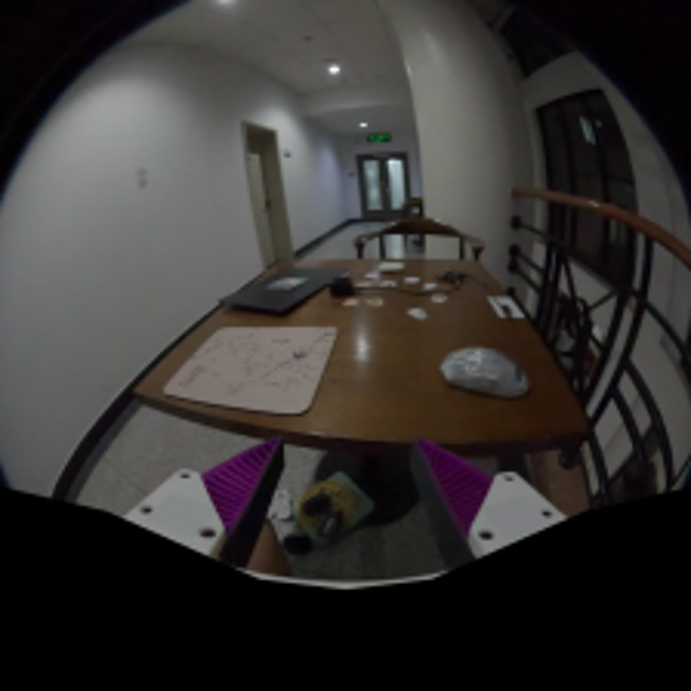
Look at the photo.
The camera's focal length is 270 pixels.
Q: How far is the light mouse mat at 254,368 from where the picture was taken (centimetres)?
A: 40.4 cm
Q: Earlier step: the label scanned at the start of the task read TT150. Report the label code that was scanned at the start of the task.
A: TT150
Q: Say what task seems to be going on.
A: The gripper seems to be about to handle something on the table, perhaps to tidy it, though the exact task isn't clear.
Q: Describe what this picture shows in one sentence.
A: A two-jawed gripper faces a wooden table in a corridor, with a pale patterned mat, a flat dark item, a silvery rounded object and some small scattered items on it.
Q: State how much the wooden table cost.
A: Can't tell from the photo.
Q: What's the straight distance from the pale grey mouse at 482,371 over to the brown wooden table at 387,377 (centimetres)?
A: 12.8 cm
